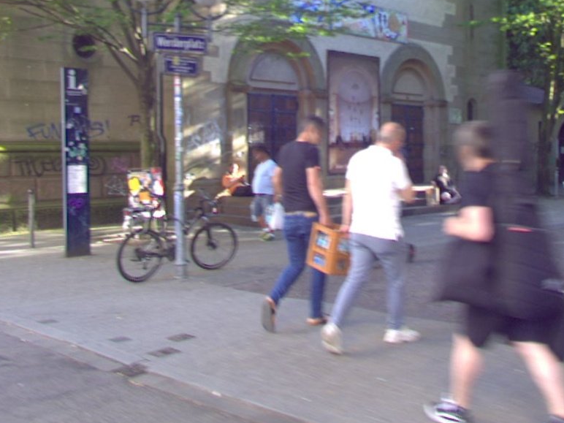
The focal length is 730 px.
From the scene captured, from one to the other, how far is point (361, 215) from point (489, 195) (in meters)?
1.79

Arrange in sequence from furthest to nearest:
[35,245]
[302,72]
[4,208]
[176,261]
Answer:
[302,72] > [4,208] > [35,245] > [176,261]

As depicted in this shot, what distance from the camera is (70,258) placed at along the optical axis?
10.7 m

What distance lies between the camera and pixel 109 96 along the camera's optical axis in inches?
641

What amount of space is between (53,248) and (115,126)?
519 cm

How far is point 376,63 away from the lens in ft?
68.4

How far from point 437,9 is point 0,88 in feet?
45.8

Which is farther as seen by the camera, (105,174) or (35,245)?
(105,174)

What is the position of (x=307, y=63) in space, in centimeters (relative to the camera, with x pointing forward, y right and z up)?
(1909, 69, 381)

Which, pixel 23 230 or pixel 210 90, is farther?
pixel 210 90

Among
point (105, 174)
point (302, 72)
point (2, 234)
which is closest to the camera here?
point (2, 234)

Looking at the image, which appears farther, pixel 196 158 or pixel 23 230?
pixel 196 158

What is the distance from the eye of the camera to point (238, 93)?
57.1 feet

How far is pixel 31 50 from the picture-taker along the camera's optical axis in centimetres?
1505

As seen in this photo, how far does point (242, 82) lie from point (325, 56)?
3.13 meters

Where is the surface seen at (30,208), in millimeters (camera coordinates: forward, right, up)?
(14976, -4933, 87)

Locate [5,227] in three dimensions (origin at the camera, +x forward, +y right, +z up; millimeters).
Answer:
(14682, -5303, -274)

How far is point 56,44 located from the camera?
1535 cm

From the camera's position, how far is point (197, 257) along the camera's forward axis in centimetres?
990

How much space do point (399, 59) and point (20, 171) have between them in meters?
11.5

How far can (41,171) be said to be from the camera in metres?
15.2

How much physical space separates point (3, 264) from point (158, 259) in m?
2.47

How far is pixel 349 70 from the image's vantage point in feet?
65.8
